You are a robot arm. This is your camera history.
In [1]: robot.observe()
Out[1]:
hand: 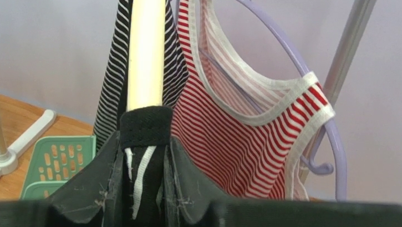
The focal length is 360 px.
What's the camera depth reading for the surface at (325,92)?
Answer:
about 0.47 m
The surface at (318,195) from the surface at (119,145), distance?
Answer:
about 0.81 m
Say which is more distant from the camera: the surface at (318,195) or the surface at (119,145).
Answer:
the surface at (318,195)
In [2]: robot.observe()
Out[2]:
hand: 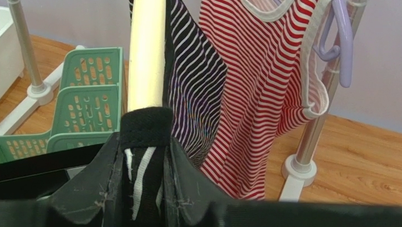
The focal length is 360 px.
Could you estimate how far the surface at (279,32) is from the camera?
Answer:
about 0.44 m
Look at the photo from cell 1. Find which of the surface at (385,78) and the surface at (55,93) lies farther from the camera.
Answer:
the surface at (55,93)
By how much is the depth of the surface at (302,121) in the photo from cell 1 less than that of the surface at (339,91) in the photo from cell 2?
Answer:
0.44 m
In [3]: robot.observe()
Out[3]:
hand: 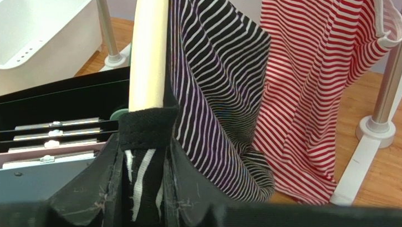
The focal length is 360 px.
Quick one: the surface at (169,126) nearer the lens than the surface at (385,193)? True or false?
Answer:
true
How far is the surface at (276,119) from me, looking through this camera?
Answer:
about 0.71 m
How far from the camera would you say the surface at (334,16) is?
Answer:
about 0.46 m
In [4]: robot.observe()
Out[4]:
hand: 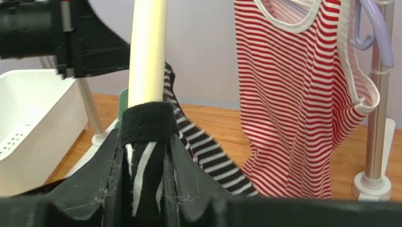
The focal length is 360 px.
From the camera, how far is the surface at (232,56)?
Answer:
about 0.86 m
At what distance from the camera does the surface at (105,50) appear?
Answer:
about 0.37 m
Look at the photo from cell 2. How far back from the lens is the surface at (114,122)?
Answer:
about 0.51 m
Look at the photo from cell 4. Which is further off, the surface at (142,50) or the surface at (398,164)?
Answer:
the surface at (398,164)
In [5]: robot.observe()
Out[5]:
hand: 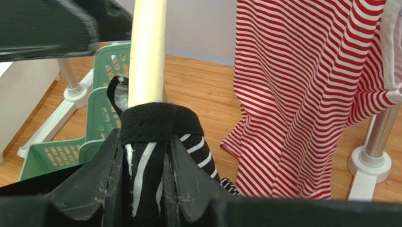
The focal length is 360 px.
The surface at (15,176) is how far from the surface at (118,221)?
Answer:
about 0.68 m
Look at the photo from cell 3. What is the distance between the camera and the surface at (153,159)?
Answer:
about 0.11 m
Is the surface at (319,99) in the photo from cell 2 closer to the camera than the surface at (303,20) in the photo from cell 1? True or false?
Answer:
true
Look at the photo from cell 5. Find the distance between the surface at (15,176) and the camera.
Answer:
about 0.66 m
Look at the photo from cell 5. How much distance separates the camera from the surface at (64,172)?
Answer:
about 0.28 m
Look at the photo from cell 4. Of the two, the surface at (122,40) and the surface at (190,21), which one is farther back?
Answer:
the surface at (190,21)
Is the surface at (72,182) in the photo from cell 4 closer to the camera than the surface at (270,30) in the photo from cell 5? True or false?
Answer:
true
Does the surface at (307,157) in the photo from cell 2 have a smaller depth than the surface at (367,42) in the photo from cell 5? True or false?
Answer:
false
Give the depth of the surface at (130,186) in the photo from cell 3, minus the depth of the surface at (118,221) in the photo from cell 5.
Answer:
0.02 m
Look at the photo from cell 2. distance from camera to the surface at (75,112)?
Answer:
about 0.48 m
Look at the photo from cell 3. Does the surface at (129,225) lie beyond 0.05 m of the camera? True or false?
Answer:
true
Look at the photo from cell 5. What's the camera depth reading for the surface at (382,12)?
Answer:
about 0.33 m
